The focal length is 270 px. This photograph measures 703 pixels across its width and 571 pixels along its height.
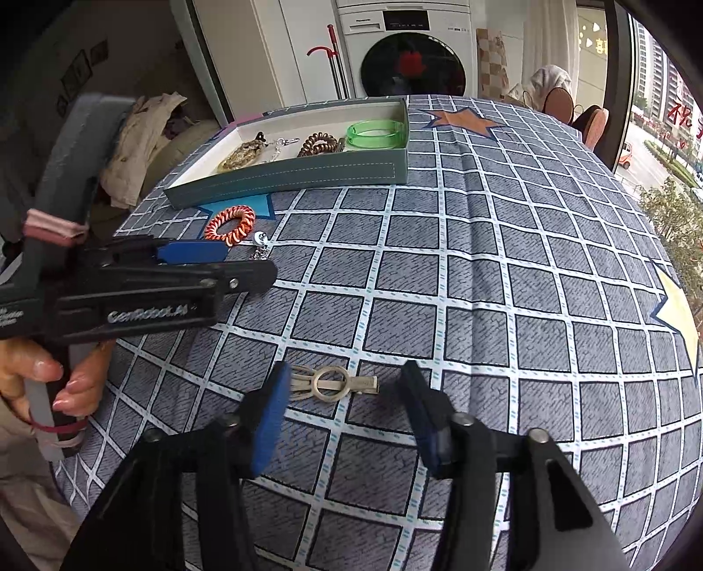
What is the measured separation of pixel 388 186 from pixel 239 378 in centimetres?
19.4

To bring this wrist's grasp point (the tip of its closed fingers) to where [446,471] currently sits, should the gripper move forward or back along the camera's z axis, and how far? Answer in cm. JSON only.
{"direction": "back", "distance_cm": 6.7}

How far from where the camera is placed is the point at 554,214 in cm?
17.4

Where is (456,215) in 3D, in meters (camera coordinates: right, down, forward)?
(0.087, -0.065, 0.188)

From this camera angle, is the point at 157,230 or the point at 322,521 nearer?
the point at 322,521

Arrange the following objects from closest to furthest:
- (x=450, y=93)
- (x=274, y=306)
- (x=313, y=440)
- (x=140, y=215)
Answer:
(x=313, y=440) < (x=274, y=306) < (x=140, y=215) < (x=450, y=93)

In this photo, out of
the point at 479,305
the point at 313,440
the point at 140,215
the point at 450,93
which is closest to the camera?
the point at 313,440

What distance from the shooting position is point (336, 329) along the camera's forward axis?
15.0 centimetres

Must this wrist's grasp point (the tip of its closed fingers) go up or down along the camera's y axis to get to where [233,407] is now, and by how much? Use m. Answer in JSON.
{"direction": "down", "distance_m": 0.023}

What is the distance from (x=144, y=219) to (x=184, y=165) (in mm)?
173

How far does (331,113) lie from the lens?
0.34 metres

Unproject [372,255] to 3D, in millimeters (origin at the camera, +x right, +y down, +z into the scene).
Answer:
(19, -30, 179)

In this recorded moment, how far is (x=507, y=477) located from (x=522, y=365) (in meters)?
0.06

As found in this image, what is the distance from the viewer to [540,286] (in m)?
0.14

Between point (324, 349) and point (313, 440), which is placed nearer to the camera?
point (313, 440)

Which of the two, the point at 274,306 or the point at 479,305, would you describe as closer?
the point at 479,305

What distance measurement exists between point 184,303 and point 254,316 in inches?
2.60

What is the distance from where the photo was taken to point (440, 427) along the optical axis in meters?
0.07

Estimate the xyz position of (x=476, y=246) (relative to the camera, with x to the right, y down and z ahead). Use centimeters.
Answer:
(9.1, -3.7, 16.8)

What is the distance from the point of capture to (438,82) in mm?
885

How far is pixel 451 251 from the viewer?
167mm

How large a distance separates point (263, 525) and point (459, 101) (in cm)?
61.4

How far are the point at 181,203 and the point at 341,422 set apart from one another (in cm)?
31.2

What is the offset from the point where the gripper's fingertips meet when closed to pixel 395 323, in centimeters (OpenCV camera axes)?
(2.7, -2.4, 1.8)

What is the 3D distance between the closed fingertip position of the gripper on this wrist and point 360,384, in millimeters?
9

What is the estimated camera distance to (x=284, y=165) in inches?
8.73

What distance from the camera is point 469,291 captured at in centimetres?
15.0
